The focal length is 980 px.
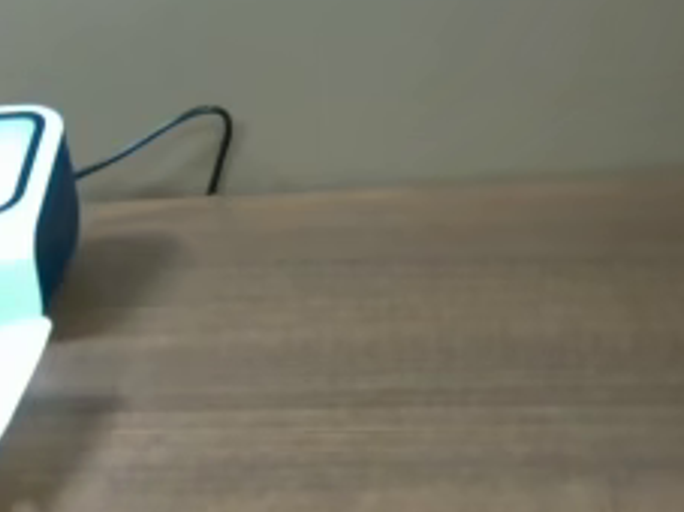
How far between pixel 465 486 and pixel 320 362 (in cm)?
11.0

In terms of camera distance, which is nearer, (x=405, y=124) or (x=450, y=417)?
(x=450, y=417)

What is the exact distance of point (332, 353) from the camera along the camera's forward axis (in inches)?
18.32

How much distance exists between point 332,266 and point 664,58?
0.24 m

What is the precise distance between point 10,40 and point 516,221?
1.084 ft

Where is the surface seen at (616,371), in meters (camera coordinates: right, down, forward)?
(0.122, 0.051, 0.431)

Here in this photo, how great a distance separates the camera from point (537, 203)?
23.19 inches

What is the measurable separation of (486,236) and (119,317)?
20.7cm

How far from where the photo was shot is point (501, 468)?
1.253ft

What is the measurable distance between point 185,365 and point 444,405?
5.04 inches

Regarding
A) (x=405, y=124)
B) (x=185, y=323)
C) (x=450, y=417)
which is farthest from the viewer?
(x=405, y=124)

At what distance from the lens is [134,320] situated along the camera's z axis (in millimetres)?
509

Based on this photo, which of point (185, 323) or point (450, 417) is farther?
point (185, 323)

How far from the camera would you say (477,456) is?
0.39 m

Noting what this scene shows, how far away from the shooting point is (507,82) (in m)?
0.60

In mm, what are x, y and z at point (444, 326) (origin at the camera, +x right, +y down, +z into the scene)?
(51, 34, 477)

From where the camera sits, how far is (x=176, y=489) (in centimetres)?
39.1

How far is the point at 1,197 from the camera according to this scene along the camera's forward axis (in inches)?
19.58

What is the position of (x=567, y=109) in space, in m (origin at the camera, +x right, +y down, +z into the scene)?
(0.143, -0.092, 0.606)

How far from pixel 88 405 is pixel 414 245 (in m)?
0.20

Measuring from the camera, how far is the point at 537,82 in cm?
59.9

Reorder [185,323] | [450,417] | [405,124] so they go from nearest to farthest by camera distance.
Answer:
1. [450,417]
2. [185,323]
3. [405,124]
